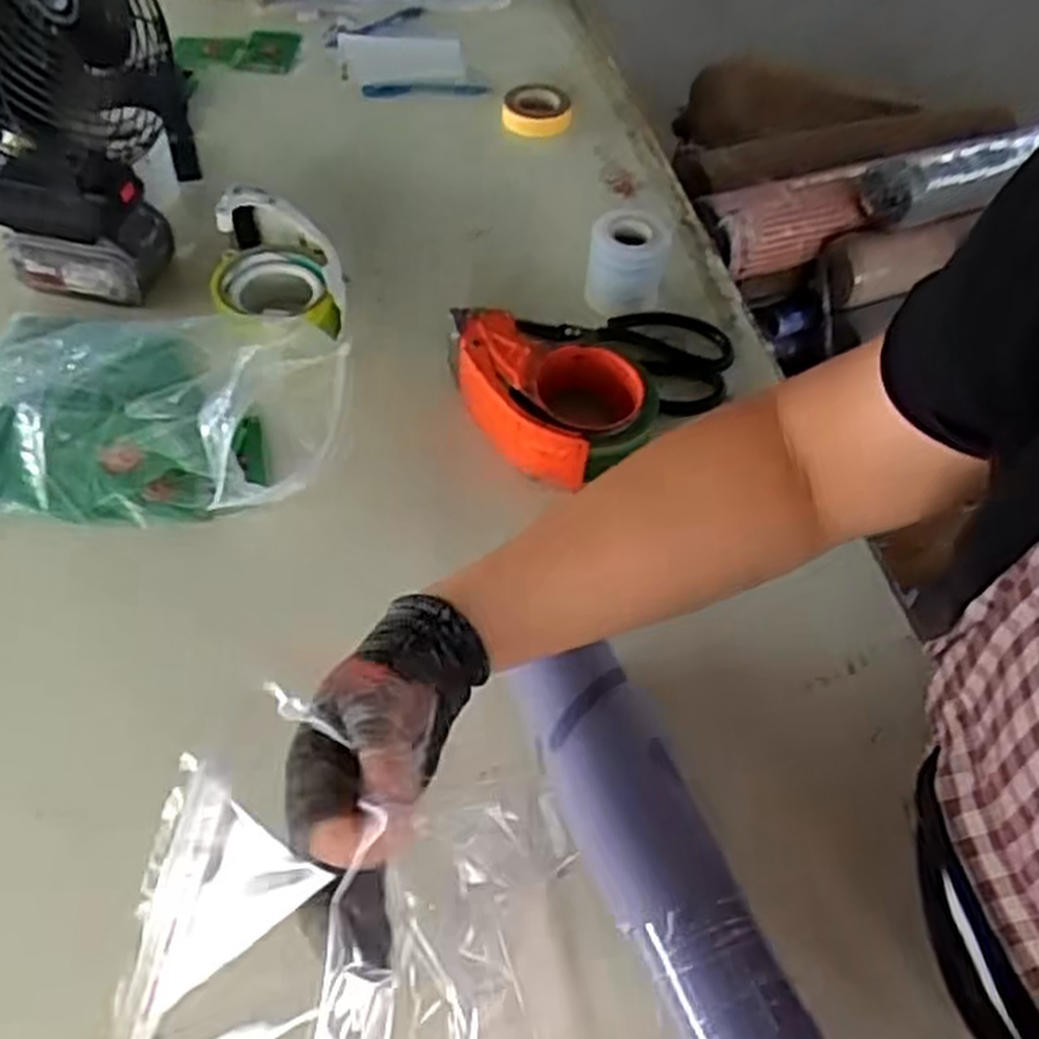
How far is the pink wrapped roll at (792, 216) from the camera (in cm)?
106.3
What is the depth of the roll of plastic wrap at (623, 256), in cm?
75.5
